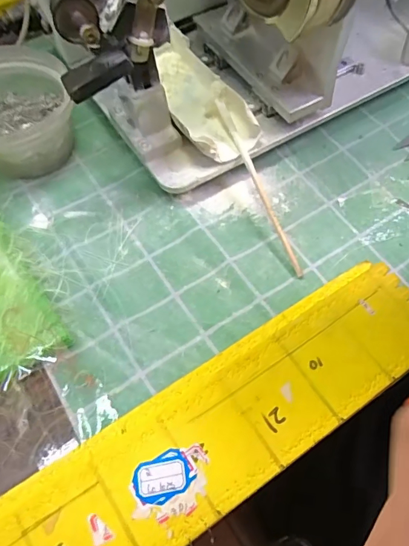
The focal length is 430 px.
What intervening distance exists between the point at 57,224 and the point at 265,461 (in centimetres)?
23.8

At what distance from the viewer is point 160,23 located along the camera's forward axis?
10.71 inches

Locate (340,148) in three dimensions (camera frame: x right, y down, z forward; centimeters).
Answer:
(12.0, -10.6, 36.8)

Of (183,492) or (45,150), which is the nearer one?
(183,492)

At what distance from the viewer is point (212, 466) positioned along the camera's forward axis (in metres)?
0.224

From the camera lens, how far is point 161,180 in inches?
13.39

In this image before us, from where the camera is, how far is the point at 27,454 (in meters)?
0.264

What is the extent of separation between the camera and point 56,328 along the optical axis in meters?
0.292

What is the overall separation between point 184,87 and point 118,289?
187 mm

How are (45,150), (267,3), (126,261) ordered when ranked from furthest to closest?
(45,150) → (126,261) → (267,3)

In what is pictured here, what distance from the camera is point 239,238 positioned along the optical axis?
33.3cm

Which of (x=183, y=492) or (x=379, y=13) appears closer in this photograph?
(x=183, y=492)

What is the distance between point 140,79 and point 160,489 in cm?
26.7

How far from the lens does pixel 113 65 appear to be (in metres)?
0.278

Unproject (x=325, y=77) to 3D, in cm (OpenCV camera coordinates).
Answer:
(9.5, -14.8, 33.2)

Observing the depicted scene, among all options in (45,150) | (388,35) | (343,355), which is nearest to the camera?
(343,355)

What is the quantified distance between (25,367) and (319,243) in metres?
0.220

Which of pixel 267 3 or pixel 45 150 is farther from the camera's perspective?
pixel 45 150

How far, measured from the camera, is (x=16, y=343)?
0.951 ft

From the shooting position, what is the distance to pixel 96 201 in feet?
1.194

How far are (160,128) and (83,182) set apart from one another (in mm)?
78

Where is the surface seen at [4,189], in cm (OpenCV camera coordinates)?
(-15.2, -6.2, 37.2)

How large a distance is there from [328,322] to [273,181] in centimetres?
14.6
